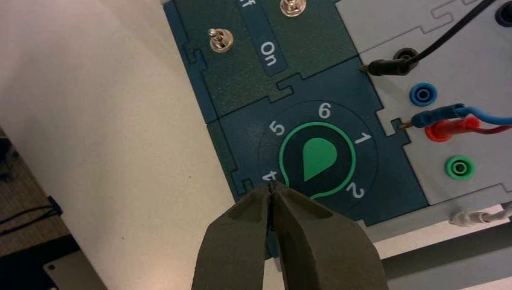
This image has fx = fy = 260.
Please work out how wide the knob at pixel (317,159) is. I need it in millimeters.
41

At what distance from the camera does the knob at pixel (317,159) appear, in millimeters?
140

